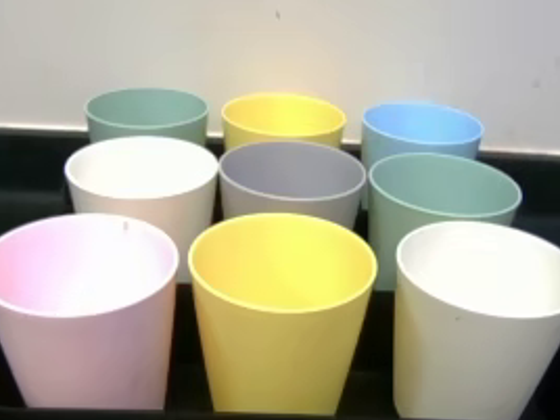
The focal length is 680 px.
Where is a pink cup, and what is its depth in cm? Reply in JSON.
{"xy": [76, 274], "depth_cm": 29.5}
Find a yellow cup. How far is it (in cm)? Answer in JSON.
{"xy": [281, 264], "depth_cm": 31.9}
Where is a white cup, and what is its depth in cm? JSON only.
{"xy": [494, 287], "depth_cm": 31.9}
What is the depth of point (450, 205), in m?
0.40
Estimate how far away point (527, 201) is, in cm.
54.3
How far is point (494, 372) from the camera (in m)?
0.28
